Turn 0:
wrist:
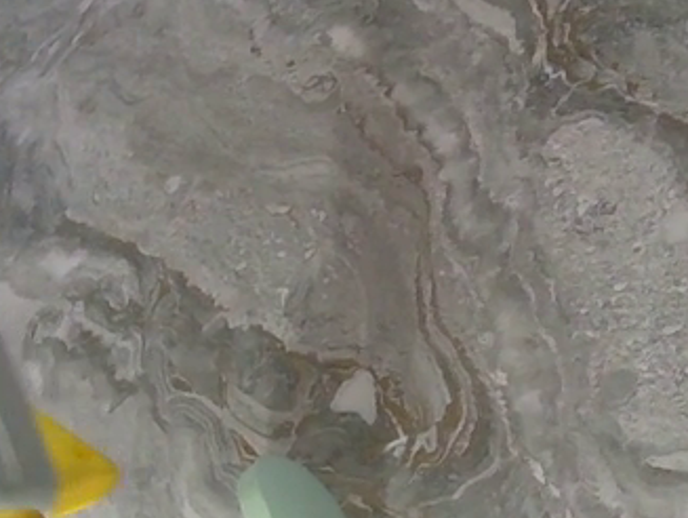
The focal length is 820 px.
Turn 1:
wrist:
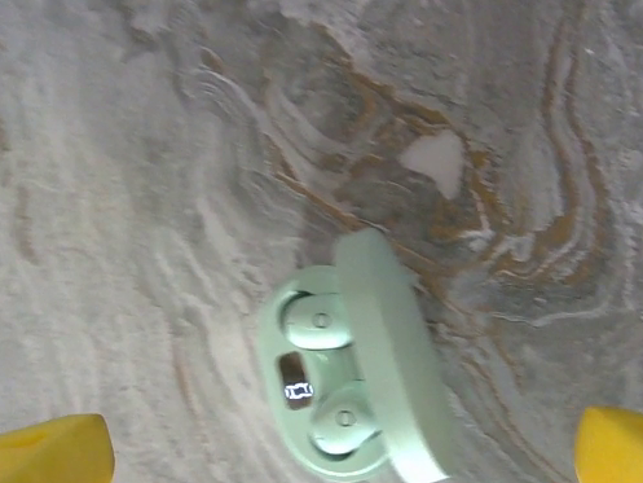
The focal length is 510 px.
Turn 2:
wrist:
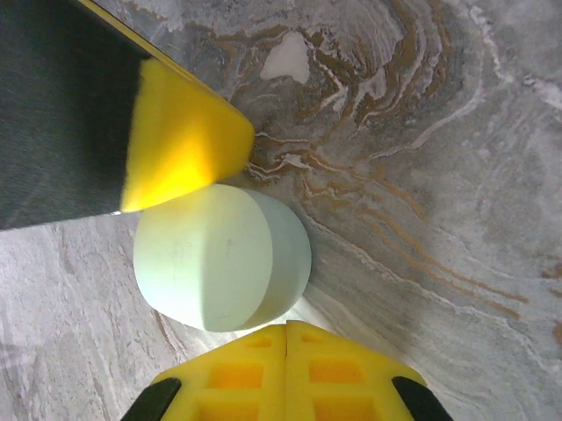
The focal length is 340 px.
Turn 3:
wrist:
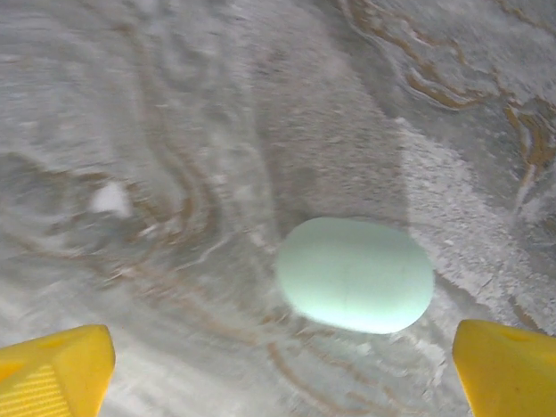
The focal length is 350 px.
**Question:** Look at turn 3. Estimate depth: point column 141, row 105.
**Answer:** 17.8 centimetres

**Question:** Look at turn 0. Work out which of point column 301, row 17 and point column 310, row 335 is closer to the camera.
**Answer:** point column 310, row 335

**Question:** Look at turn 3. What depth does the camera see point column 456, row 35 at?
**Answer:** 15.7 centimetres

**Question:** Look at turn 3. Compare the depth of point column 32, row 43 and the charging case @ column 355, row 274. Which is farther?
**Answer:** point column 32, row 43

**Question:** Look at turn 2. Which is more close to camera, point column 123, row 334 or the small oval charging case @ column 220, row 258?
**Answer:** the small oval charging case @ column 220, row 258

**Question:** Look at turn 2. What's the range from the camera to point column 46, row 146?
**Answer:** 7.0 centimetres

